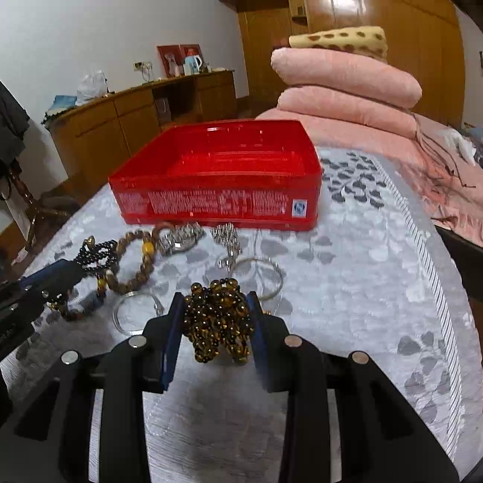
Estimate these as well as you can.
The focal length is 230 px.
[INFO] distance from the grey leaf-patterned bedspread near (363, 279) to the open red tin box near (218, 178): 16.8 centimeters
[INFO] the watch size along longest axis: 5.2 centimeters
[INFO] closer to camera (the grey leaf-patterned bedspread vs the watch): the grey leaf-patterned bedspread
